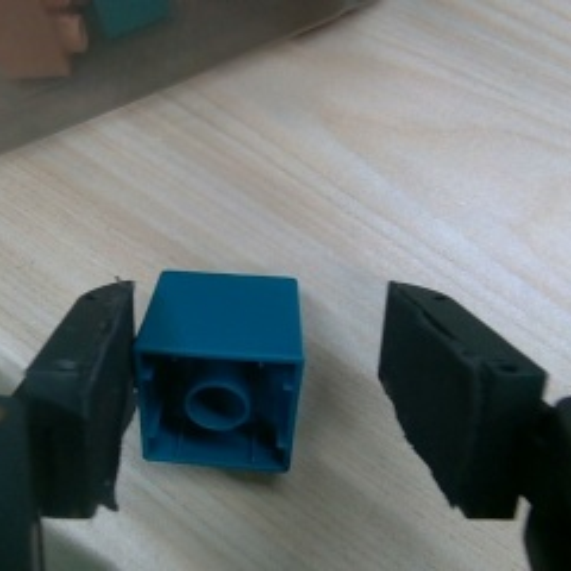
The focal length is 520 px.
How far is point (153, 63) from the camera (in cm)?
13.6
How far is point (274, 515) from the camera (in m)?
0.12
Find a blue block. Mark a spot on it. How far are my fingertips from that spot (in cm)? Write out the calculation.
Where the fingertips would meet: pixel (255, 325), depth ≈ 11.2 cm
Blue block: pixel (217, 350), depth ≈ 8.4 cm
Ahead = object depth - fingertip depth = 8.4 - 11.2 = -2.8 cm
Right of the fingertips ≈ -0.8 cm
Down from the fingertips ≈ 0.2 cm
Total distance = √(ahead² + right² + down²) = √((-2.8)² + (-0.8)² + 0.2²) = 2.9 cm
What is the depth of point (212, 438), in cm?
9.4
